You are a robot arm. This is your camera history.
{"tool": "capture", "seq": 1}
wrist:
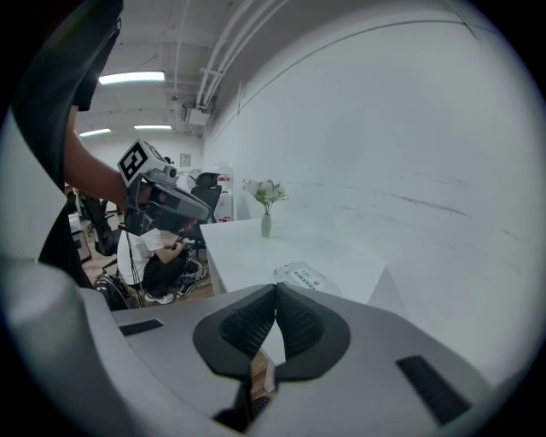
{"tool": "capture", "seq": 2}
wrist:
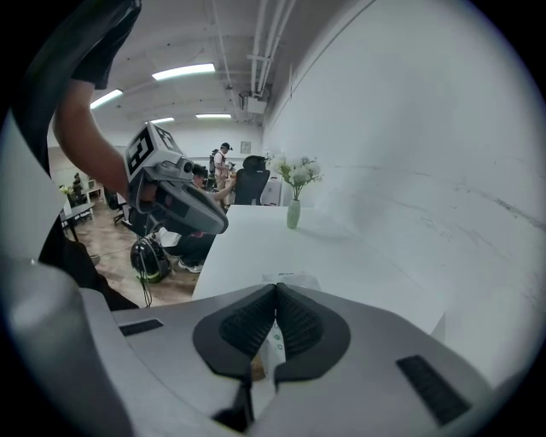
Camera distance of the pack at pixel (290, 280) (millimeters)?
249
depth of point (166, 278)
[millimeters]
1128
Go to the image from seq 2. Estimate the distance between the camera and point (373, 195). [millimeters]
482
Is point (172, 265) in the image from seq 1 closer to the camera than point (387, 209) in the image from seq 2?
Nope
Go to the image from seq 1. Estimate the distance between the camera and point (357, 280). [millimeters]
421
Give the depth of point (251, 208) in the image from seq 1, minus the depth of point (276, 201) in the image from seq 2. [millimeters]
-545
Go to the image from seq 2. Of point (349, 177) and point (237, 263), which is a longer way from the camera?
point (349, 177)
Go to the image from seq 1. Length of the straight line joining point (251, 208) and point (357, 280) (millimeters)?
1398
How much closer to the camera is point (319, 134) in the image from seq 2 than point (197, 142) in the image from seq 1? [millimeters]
3786
